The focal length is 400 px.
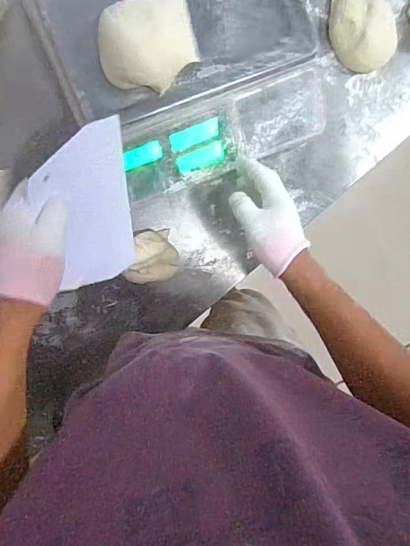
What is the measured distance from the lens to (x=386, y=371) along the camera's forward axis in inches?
16.90

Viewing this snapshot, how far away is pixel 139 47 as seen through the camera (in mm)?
462

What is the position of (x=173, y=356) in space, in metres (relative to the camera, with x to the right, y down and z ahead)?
(-0.028, 0.075, 0.361)

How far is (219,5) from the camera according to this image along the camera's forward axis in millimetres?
498

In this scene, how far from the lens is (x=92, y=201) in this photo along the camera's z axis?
44.1cm

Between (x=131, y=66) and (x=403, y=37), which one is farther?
(x=403, y=37)

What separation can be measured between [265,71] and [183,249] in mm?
276

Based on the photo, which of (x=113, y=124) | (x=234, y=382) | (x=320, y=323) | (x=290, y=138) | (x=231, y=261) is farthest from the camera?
(x=231, y=261)

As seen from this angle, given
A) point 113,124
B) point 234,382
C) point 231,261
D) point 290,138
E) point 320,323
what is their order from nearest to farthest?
point 234,382, point 113,124, point 320,323, point 290,138, point 231,261

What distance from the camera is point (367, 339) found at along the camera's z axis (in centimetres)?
44.2

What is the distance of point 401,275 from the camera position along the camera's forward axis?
1676mm

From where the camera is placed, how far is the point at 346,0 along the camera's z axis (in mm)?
606

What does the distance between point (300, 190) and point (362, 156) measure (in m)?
0.12

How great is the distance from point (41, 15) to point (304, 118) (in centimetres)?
36.0

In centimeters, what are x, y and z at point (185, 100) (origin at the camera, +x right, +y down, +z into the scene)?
(-2.5, -21.7, 50.3)

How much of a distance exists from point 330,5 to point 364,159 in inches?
9.39

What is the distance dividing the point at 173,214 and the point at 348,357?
0.33 meters

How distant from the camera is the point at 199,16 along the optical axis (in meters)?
0.49

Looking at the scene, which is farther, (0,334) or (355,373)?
(355,373)

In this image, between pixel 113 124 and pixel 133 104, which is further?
pixel 133 104

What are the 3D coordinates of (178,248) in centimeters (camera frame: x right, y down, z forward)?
(-4.3, -3.9, 63.3)

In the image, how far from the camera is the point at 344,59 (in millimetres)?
616

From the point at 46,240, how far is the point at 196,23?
329mm
